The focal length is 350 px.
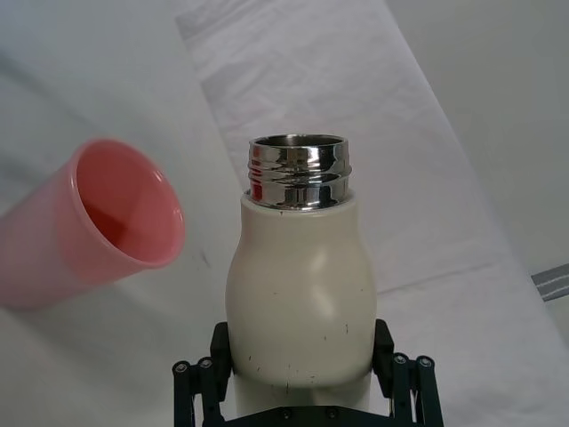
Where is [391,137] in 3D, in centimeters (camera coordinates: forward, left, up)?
(51.8, -15.3, 12.1)

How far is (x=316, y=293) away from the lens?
0.441 ft

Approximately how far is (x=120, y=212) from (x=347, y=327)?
0.142 meters

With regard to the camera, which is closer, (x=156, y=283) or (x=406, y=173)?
(x=156, y=283)

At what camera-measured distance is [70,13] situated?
32.8 centimetres

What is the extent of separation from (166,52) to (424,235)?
0.448 metres

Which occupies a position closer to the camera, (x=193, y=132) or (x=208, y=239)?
(x=208, y=239)

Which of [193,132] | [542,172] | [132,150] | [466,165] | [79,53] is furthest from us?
[542,172]

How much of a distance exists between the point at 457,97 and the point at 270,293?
2.463 feet

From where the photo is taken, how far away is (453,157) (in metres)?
0.492

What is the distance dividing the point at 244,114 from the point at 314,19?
0.622 feet

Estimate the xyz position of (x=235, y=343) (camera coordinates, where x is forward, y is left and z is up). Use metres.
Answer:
(0.151, 0.023, -0.054)

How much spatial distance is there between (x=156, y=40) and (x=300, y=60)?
220mm

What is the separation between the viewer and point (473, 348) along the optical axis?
1.556 feet

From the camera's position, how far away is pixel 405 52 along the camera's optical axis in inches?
20.47

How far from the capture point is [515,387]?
0.458m

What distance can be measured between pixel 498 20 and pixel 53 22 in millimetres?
792

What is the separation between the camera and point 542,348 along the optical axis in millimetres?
450

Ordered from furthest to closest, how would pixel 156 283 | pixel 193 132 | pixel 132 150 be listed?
1. pixel 193 132
2. pixel 156 283
3. pixel 132 150

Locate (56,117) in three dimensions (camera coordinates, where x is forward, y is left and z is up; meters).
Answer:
(0.256, 0.171, 0.075)

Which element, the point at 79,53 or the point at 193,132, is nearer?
the point at 79,53

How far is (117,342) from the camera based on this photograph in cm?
22.3

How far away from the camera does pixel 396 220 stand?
1.666 feet
